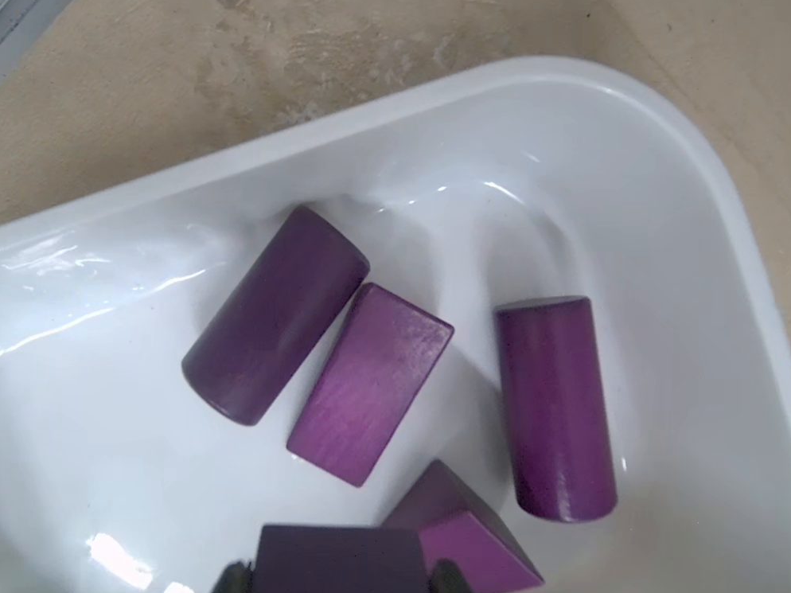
Q: Which way should the camera pan to push the purple brick located at (274, 317) further from the centre of the view, left or right? Format: JSON
A: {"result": "right"}
Q: If we cropped this photo down to only its left half, would the purple brick located at (274, 317) still be in it? Format: JSON
A: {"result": "yes"}
